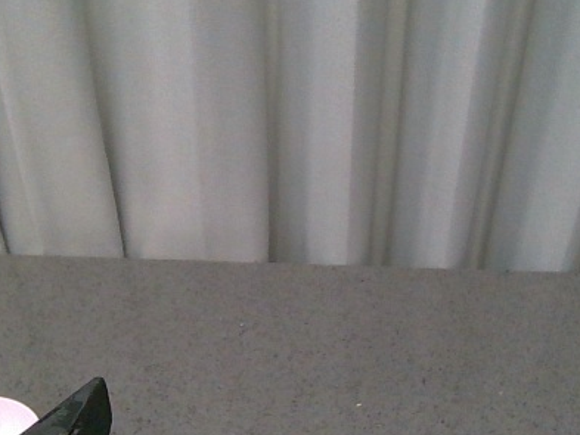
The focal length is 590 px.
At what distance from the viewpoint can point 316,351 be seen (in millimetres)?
556

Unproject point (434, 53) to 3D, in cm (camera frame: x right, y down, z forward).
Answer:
(14.9, -16.8, 61.8)

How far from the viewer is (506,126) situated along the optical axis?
0.673 metres

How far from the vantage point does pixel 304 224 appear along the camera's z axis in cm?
71.3

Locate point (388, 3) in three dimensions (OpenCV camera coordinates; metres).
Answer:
(0.099, -0.213, 0.603)

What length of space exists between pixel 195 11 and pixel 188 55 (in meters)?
0.042

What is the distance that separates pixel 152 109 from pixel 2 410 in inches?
13.13

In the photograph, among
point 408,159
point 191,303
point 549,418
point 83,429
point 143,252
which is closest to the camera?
point 83,429

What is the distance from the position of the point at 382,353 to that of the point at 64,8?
1.475 ft

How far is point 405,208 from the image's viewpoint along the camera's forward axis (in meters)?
0.713

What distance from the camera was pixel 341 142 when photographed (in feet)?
2.095

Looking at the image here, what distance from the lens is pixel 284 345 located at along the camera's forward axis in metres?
0.565

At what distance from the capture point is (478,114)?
2.051 ft

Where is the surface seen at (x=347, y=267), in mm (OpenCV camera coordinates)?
(68, 61, 700)

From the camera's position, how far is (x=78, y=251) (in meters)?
0.721

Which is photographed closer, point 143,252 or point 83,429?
point 83,429

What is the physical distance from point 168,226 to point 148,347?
0.590ft

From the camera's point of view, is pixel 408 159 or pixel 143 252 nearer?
pixel 408 159

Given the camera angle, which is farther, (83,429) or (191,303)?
(191,303)

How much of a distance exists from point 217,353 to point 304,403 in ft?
0.346

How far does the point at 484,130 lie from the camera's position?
2.103 feet

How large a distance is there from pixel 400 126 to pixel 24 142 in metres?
0.411

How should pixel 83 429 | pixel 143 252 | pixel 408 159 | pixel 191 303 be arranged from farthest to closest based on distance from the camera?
pixel 143 252, pixel 408 159, pixel 191 303, pixel 83 429
